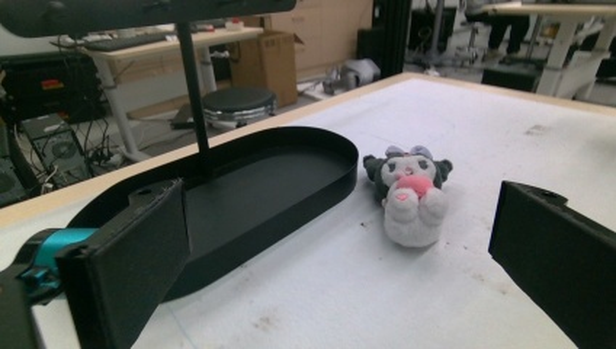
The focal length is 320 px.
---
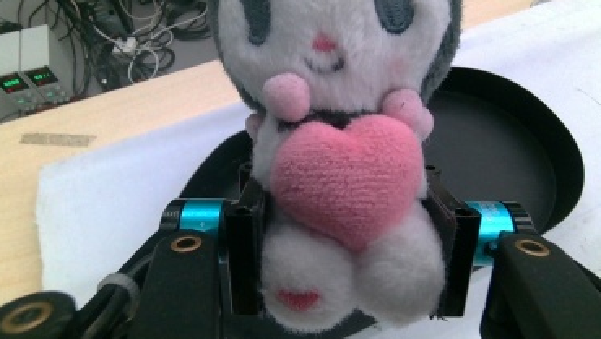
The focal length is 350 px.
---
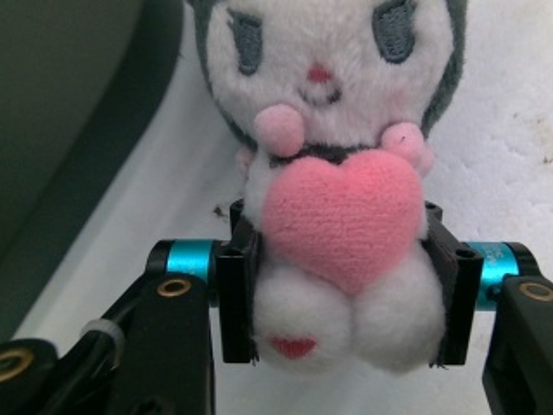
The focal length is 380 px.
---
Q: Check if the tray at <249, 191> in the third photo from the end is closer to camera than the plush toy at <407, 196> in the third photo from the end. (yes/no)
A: No.
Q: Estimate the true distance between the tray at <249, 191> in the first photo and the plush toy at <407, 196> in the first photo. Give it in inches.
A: About 6.9 in.
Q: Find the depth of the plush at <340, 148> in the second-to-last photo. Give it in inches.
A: About 2.2 in.
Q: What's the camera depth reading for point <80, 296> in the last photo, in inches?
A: About 5.3 in.
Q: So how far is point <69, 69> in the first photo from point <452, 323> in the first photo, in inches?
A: About 108.5 in.
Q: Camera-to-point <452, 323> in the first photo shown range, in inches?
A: About 8.0 in.
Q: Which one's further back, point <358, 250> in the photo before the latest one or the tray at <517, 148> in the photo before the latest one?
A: The tray at <517, 148> in the photo before the latest one.
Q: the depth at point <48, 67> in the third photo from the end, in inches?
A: About 82.9 in.
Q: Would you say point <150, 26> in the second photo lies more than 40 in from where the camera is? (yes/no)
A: Yes.
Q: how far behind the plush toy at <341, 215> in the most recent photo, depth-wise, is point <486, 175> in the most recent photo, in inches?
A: About 2.7 in.
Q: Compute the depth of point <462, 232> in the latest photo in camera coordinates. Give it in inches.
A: About 4.8 in.
